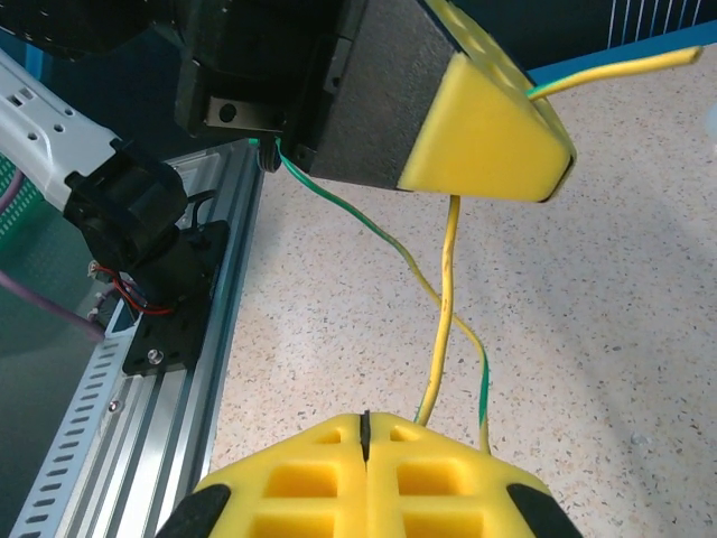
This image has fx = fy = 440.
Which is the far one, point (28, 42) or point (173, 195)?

It would be point (173, 195).

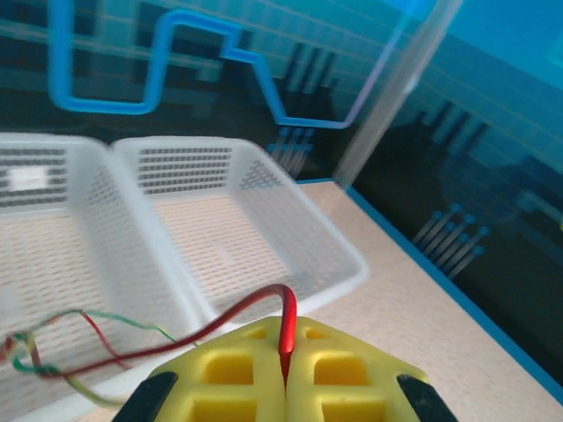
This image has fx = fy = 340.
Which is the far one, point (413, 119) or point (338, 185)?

It would be point (338, 185).

